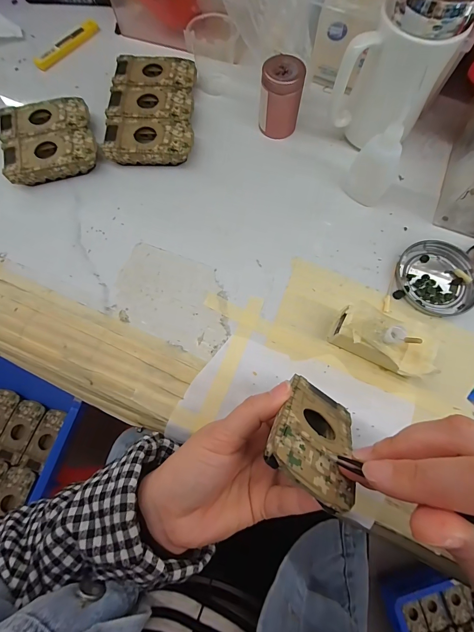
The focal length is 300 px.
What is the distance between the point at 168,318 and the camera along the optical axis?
296 mm

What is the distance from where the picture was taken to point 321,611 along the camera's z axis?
0.275 meters

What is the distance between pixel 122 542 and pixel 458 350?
0.313 meters

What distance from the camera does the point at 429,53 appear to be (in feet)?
0.849

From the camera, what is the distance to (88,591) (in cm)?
19.4

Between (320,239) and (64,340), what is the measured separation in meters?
0.272

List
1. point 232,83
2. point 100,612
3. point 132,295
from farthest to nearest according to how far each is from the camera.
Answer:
point 232,83 > point 132,295 > point 100,612

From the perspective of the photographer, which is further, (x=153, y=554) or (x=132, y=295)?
(x=132, y=295)

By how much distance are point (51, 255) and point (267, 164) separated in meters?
0.262

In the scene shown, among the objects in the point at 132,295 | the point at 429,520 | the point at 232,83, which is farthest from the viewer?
the point at 232,83

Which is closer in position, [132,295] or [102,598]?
[102,598]

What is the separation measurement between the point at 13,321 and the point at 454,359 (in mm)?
415

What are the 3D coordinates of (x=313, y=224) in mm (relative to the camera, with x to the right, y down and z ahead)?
(82, -99, 329)

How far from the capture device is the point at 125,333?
28.9 centimetres

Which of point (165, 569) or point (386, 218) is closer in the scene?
point (165, 569)

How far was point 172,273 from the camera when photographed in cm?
31.1

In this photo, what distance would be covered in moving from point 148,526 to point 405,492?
0.160 metres

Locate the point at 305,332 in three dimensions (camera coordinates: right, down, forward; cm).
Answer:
(6.5, 1.5, 29.0)

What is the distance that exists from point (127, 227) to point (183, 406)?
0.198 meters

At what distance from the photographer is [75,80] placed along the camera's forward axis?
1.311 feet

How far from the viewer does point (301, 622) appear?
246mm

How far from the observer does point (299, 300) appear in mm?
300

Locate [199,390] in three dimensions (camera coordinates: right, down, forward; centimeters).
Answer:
(-3.3, 6.7, 27.3)
